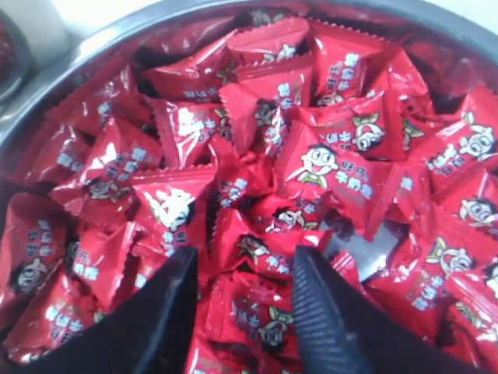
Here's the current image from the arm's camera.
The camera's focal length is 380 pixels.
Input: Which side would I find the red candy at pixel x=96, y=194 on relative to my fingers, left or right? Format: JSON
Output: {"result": "left"}
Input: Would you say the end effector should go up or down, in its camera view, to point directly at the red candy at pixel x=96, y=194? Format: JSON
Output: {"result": "up"}
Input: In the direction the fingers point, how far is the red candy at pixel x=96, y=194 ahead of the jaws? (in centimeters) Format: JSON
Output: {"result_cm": 2.7}
